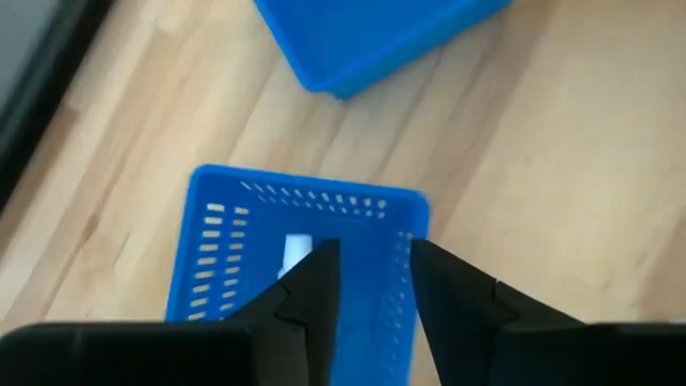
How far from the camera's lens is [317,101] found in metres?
0.222

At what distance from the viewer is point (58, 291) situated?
229mm

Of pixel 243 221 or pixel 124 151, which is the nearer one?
pixel 243 221

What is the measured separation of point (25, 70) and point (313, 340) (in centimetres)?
29.3

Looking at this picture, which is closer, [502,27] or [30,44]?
[502,27]

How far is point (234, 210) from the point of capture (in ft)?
0.642

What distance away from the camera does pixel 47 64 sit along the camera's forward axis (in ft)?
0.759

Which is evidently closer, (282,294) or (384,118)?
(282,294)

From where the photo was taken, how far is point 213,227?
0.181 m

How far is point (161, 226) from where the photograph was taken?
22.5 centimetres

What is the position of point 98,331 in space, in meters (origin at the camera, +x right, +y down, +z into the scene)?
(-0.025, 0.014, 0.035)

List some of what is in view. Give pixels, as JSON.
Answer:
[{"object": "blue basket", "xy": [214, 248]}]

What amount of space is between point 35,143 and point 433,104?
275 mm

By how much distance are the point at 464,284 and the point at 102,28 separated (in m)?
0.299

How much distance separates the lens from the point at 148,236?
0.741 feet

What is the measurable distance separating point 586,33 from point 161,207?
287 millimetres

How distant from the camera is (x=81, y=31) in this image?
24.0cm

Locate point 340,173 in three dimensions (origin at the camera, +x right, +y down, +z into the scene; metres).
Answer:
(-0.003, -0.014, 0.215)
